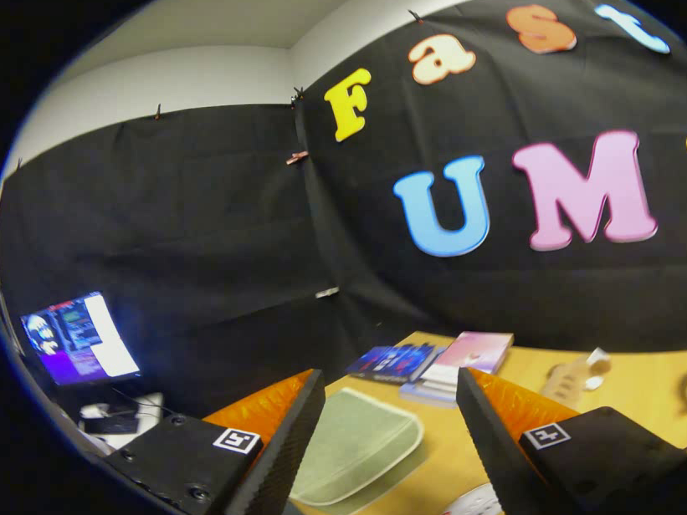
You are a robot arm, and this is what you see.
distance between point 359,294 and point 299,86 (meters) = 1.502
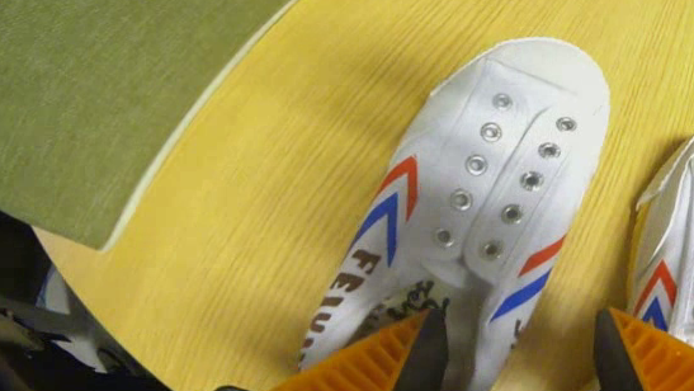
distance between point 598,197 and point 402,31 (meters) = 0.180
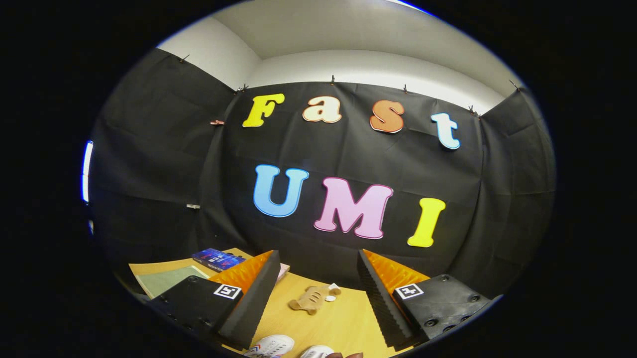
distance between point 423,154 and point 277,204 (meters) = 0.873
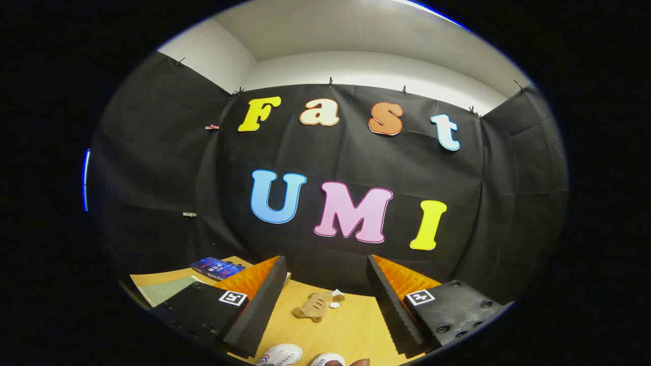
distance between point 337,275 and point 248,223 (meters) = 0.617
